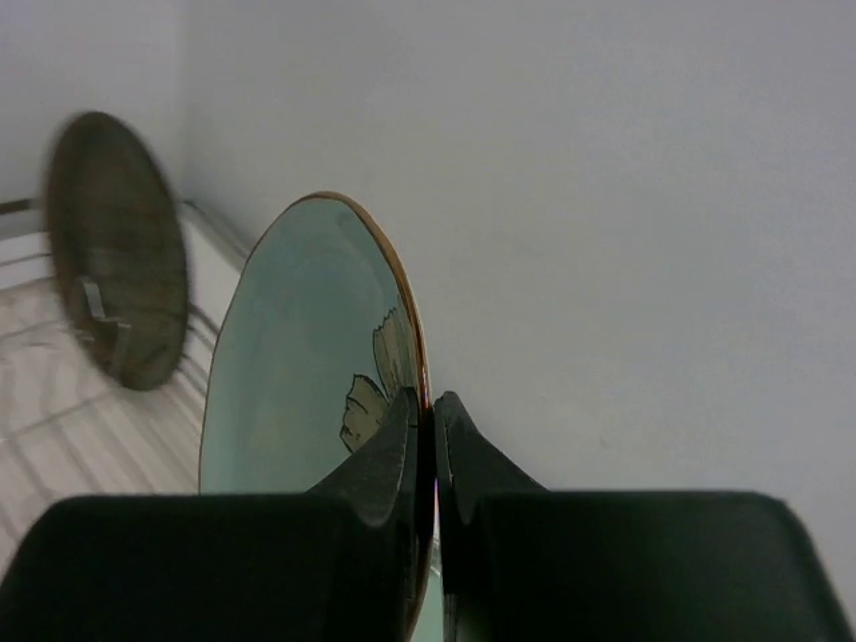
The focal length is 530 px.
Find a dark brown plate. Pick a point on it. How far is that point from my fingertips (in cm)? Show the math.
Where the fingertips would meet: pixel (427, 404), depth ≈ 14.9 cm
Dark brown plate: pixel (114, 230), depth ≈ 45.0 cm
Forward = object depth − fingertip depth = 45.0 − 14.9 = 30.1 cm
Right of the fingertips ≈ -27.7 cm
Down from the fingertips ≈ -10.5 cm
Total distance = √(forward² + right² + down²) = √(30.1² + (-27.7)² + (-10.5)²) = 42.2 cm
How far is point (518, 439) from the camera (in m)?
0.615
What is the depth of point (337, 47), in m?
0.576
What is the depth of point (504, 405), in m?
0.610
